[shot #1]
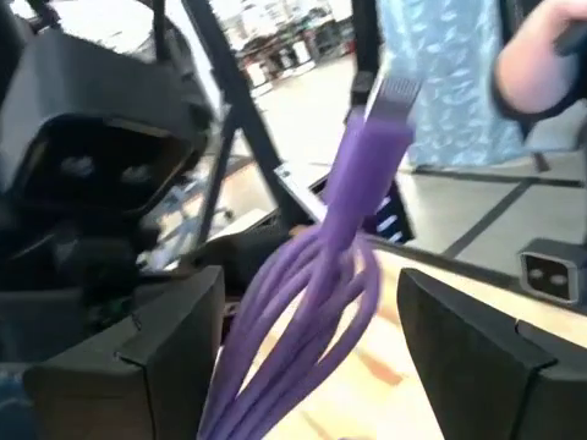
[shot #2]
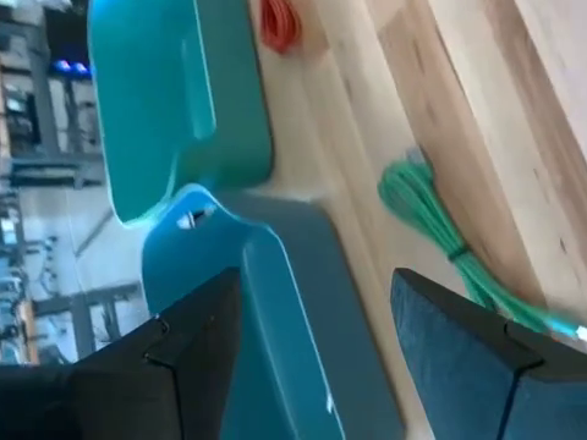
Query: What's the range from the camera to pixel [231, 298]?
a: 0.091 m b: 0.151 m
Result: a
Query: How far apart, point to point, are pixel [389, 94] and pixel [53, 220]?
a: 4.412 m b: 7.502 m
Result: a
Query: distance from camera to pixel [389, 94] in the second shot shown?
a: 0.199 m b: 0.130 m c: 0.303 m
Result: c
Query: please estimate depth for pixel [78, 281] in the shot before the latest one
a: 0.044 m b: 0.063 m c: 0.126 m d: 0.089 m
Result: c
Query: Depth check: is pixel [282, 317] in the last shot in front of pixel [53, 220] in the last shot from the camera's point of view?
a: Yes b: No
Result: a
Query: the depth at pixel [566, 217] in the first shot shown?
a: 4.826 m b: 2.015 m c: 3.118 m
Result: b
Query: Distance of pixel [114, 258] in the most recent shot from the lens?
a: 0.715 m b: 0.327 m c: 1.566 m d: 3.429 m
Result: d
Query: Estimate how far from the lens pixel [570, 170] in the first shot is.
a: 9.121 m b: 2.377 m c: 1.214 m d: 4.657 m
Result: b
